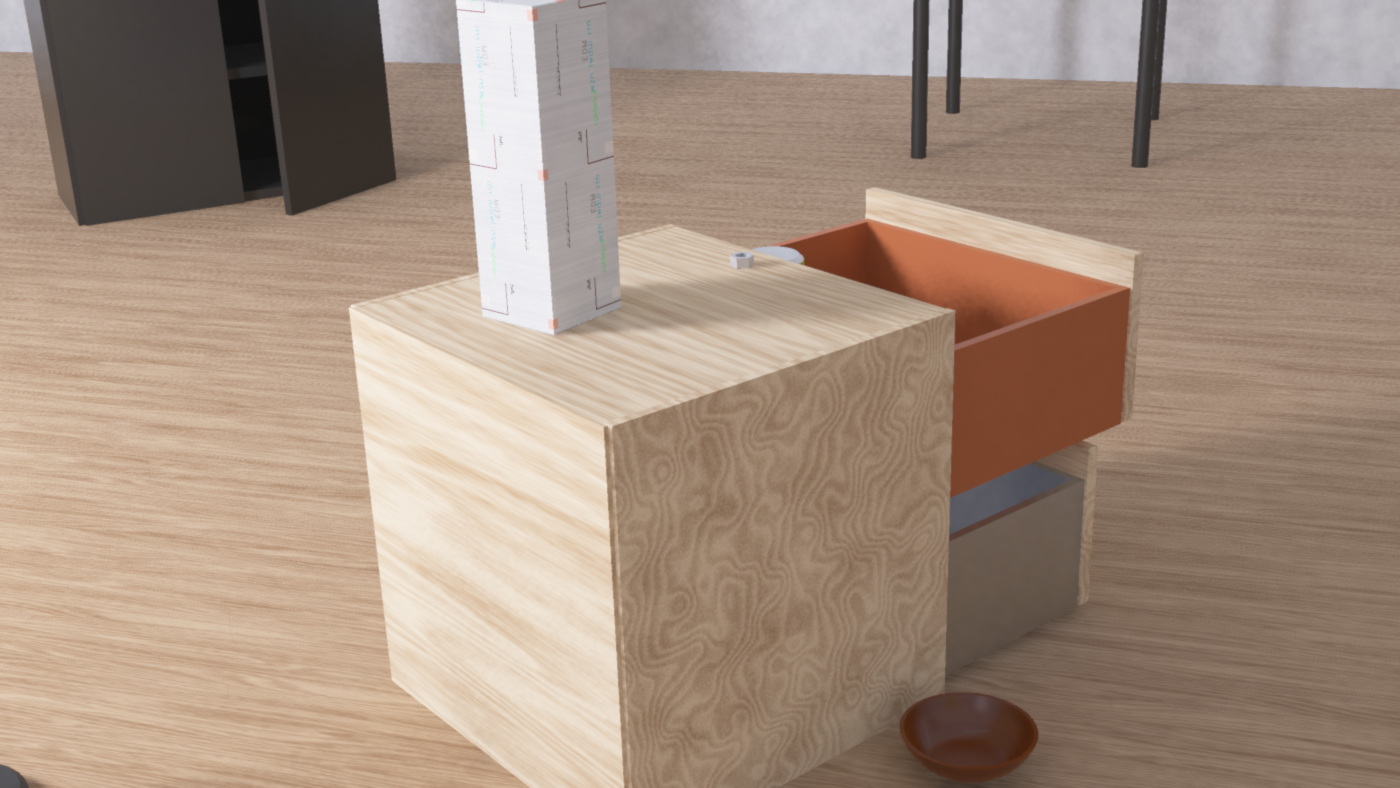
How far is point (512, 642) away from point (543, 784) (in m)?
0.11

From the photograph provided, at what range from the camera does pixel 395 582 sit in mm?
1264

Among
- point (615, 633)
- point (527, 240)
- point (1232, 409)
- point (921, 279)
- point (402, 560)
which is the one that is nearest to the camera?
point (615, 633)

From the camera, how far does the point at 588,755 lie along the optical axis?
109.6 cm

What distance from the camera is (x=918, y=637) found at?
4.025 feet

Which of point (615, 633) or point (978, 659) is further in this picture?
point (978, 659)

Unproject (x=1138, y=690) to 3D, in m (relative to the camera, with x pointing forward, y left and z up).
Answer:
(1.270, -0.340, -0.230)

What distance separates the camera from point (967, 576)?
4.161ft

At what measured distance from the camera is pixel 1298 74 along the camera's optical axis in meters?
3.37

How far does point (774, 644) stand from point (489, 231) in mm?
347

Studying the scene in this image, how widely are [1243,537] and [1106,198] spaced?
3.937 feet

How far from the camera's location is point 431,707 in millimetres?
1273

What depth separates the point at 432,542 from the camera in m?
1.20

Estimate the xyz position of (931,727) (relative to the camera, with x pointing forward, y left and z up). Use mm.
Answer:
(1210, -171, -246)

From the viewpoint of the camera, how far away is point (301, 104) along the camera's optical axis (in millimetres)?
2632

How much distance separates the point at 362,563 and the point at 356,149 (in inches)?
54.99

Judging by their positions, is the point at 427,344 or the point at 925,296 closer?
the point at 427,344
